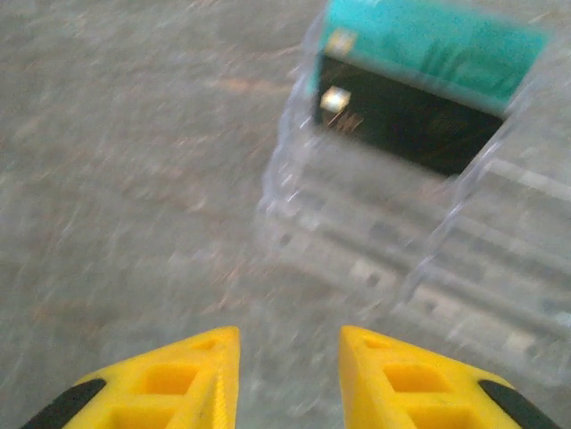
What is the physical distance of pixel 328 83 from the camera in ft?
0.569

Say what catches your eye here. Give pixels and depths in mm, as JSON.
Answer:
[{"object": "black card", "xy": [401, 121], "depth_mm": 172}, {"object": "teal card", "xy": [438, 43], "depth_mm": 151}]

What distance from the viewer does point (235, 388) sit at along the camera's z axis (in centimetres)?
8.8

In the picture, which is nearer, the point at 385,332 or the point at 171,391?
the point at 171,391

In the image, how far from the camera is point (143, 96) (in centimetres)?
27.3

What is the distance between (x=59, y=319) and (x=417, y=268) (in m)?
0.232

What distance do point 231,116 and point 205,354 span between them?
216 millimetres

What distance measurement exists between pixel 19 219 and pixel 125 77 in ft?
0.436

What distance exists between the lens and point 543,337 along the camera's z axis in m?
0.203

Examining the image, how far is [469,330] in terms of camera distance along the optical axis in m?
0.207

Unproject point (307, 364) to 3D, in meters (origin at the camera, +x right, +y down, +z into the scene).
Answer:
(0.011, 0.091, 0.208)

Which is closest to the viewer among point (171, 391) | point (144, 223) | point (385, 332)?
point (171, 391)

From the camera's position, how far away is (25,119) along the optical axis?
272 mm

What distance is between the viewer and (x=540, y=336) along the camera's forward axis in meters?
0.203

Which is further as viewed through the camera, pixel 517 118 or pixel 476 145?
pixel 517 118

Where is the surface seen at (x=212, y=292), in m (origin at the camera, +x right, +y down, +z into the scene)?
(-0.049, 0.052, 0.224)

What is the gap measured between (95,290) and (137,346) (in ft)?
0.157

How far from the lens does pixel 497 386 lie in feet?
0.207
